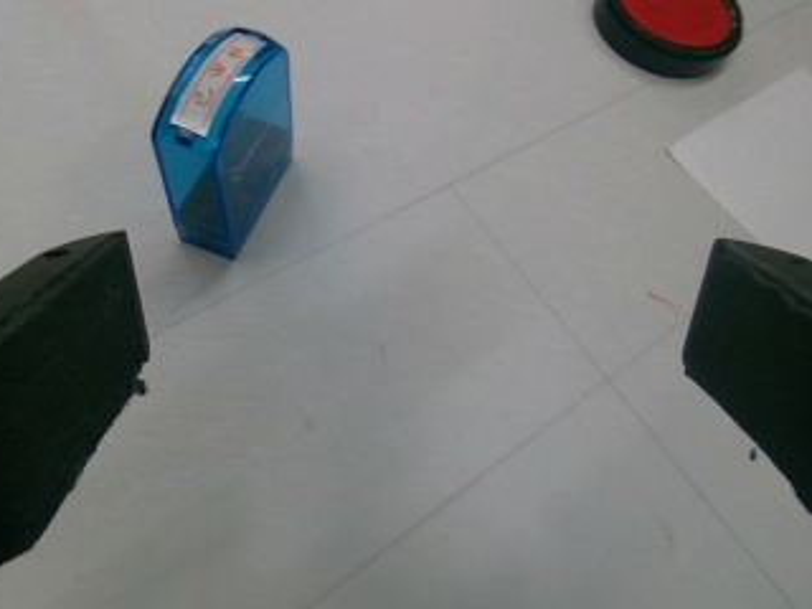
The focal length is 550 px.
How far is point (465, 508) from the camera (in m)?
0.164
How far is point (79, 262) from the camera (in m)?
0.074
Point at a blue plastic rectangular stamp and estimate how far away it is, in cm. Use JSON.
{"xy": [222, 128], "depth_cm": 14.4}
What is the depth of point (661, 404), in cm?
18.7
